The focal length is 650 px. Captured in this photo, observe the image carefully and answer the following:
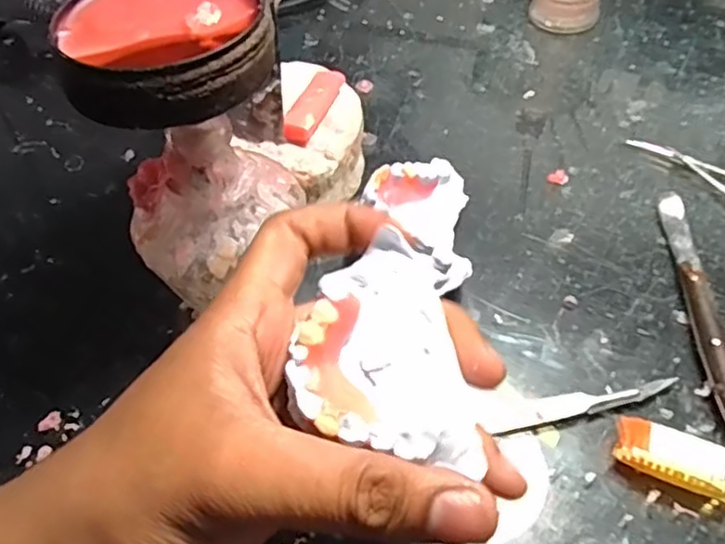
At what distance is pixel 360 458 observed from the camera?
6.40 inches

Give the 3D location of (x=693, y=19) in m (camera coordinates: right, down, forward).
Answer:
(0.216, -0.167, 0.444)

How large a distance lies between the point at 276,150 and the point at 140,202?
0.078 meters

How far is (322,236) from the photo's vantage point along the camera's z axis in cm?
22.3

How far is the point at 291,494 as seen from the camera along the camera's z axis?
157 millimetres

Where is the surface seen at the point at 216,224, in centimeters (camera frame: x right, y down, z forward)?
(-5.8, -1.9, 25.5)

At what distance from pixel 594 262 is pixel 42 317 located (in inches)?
10.39

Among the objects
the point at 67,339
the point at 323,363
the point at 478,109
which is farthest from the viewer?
the point at 478,109

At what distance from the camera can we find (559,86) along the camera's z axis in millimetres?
403

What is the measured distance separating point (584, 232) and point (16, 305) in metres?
0.281

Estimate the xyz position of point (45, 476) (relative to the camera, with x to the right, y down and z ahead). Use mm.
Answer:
(-89, 57, 178)

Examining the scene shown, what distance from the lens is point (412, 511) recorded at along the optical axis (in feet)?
0.526

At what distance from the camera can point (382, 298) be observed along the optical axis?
19.9cm

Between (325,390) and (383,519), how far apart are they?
36mm

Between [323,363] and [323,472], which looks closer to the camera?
[323,472]

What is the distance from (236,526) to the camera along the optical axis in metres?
0.161

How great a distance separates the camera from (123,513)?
16.1cm

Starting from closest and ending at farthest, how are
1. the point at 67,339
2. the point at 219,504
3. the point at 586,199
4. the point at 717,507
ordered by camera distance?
1. the point at 219,504
2. the point at 717,507
3. the point at 67,339
4. the point at 586,199

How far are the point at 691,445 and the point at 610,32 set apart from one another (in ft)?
0.939

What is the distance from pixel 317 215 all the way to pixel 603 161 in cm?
20.6

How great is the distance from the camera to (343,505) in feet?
0.517

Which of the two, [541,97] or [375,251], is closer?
[375,251]
